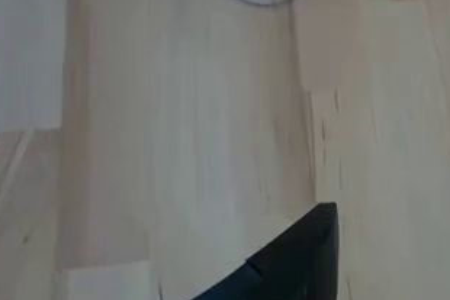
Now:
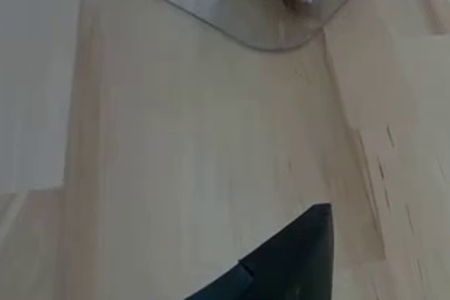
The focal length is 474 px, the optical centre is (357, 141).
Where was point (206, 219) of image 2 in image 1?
[175, 163]
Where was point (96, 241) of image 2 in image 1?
[88, 175]
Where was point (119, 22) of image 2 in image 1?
out of view
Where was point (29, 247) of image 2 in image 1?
[38, 175]
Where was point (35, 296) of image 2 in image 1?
[44, 214]
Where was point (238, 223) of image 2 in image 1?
[200, 169]
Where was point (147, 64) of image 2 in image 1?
[130, 16]
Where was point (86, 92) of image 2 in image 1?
[77, 41]
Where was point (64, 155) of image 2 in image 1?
[61, 100]
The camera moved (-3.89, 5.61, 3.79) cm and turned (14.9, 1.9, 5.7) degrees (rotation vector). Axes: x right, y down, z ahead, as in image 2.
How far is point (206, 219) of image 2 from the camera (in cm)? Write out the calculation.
Match in image 1: (175, 163)
Lens distortion: small
With the camera's turn undone = (175, 163) rotated by (-14.9, -1.9, -5.7) degrees = (156, 313)
Disparity in y = 313 - 219 = 94 px
Pixels from centre = 313 - 141 = 172 px
Depth = (focal length × move down - pixels from centre × move ahead) / disparity = (474 × 5.61 - 172 × 3.79) / 94 = (2659.14 - 651.88) / 94 = 2007.26 / 94 = 21.4 cm
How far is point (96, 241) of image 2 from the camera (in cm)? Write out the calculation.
Match in image 1: (88, 175)
Lens distortion: small
With the camera's turn undone = (88, 175) rotated by (-14.9, -1.9, -5.7) degrees = (60, 337)
Disparity in y = 337 - 241 = 96 px
Pixels from centre = 337 - 141 = 196 px
Depth = (focal length × move down - pixels from centre × move ahead) / disparity = (474 × 5.61 - 196 × 3.79) / 96 = (2659.14 - 742.84) / 96 = 1916.3 / 96 = 20.0 cm
